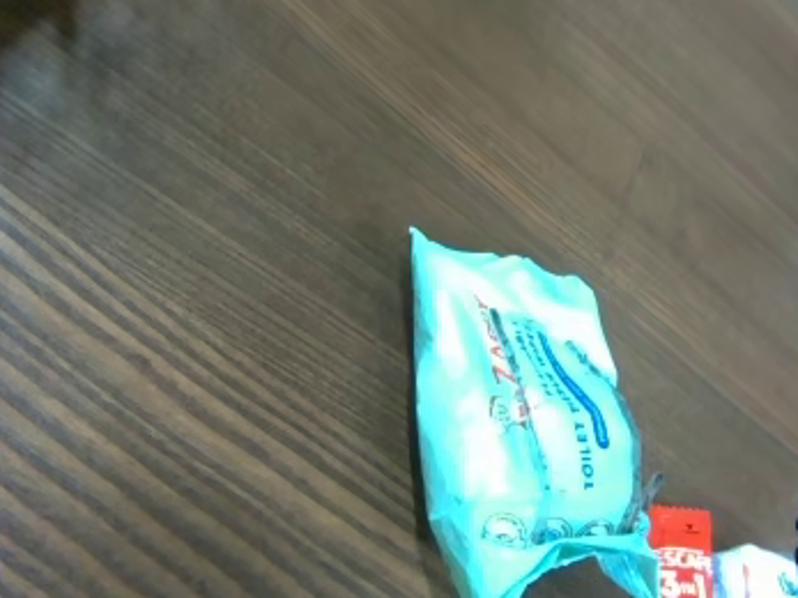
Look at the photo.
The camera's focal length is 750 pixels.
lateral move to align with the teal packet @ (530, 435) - right by 3.4 centimeters
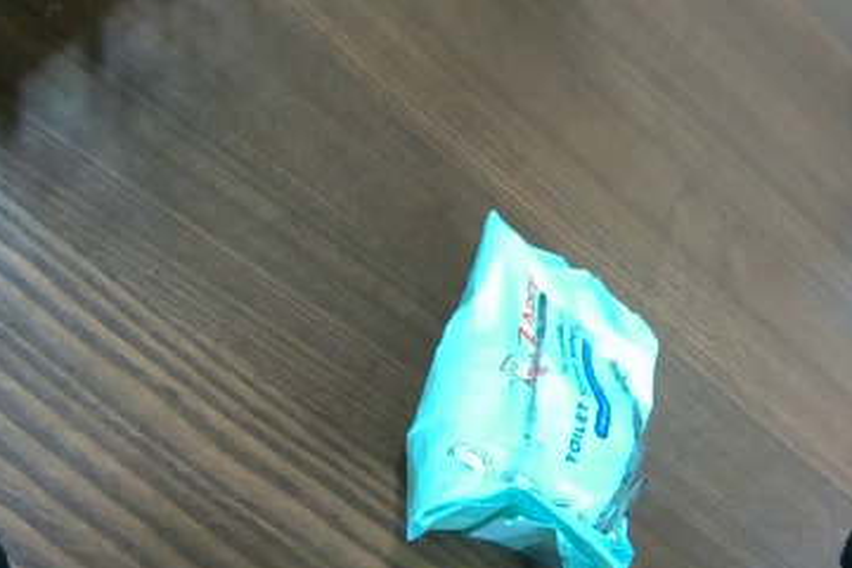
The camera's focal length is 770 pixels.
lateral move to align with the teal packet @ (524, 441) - right by 2.2 centimeters
